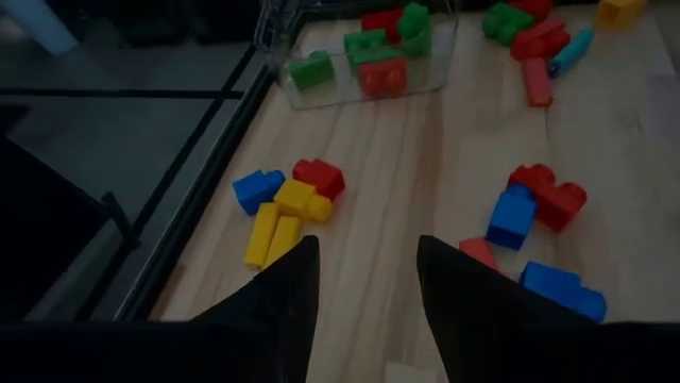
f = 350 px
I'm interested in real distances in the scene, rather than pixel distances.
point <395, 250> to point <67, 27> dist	3.78 m
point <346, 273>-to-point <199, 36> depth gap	2.08 m
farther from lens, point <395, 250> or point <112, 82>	Point <112, 82>
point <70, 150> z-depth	2.06 m
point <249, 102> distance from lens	0.52 m
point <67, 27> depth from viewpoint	2.88 m
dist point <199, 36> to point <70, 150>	1.12 m
